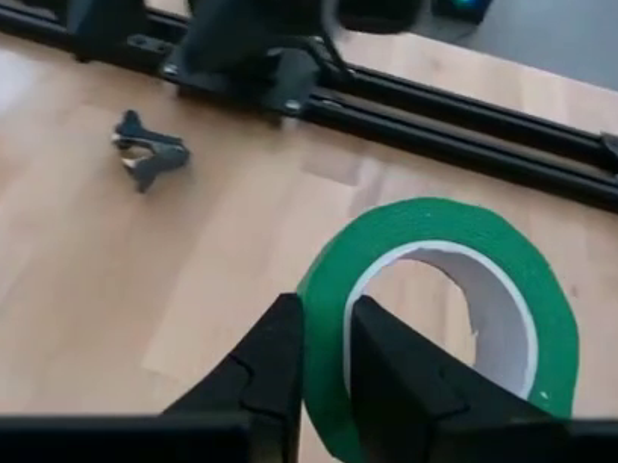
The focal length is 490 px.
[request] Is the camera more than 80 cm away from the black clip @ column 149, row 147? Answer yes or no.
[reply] No.
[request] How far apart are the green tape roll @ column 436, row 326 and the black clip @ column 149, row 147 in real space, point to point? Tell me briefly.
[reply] Best guess: 24.3 cm.
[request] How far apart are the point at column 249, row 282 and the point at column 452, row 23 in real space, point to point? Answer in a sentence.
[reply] I'd say 232.9 cm.
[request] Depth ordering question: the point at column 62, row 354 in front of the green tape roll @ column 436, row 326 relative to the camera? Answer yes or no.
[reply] Yes.
